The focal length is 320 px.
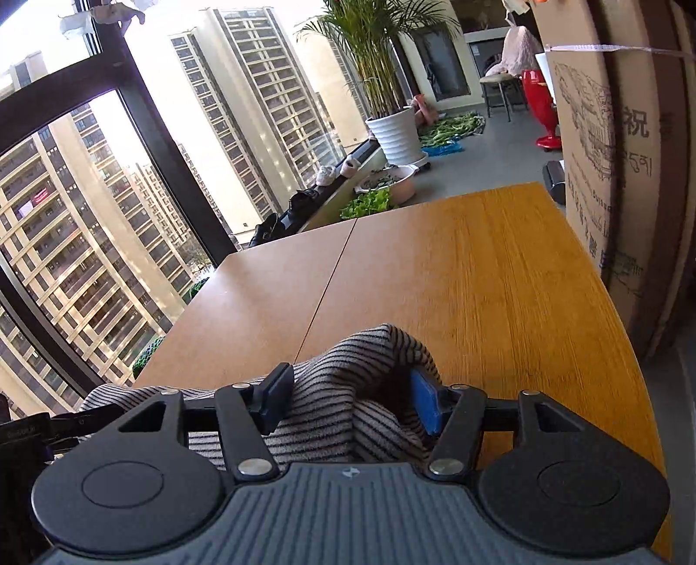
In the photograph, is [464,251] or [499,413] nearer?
[499,413]

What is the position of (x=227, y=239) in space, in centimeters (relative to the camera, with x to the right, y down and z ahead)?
(-47.2, -21.5, 117.3)

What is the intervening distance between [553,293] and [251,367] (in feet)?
0.978

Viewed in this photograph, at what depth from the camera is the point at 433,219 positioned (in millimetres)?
471

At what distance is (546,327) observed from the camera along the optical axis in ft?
0.779

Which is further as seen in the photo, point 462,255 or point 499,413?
point 462,255

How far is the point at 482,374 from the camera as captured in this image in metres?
0.223

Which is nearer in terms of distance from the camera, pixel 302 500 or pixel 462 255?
pixel 302 500

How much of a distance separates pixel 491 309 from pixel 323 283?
197mm

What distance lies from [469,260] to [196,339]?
341 millimetres

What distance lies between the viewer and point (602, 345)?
0.655 ft

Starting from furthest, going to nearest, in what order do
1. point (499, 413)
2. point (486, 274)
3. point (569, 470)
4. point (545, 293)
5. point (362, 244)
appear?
point (362, 244)
point (486, 274)
point (545, 293)
point (499, 413)
point (569, 470)

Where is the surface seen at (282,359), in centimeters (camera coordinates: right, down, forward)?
(-6.3, 5.9, 29.2)

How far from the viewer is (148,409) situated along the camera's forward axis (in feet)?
0.243

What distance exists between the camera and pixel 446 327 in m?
0.275

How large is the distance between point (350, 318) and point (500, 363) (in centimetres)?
15.0

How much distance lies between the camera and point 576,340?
8.44 inches

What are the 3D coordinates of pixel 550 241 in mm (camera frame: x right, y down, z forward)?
(244, -66, 339)

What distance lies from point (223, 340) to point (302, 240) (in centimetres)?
24.5

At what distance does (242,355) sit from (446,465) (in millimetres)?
290

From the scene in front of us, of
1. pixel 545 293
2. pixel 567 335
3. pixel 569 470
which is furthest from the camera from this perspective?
pixel 545 293

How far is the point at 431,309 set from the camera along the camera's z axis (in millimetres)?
301

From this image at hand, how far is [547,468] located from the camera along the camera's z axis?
4.9 cm
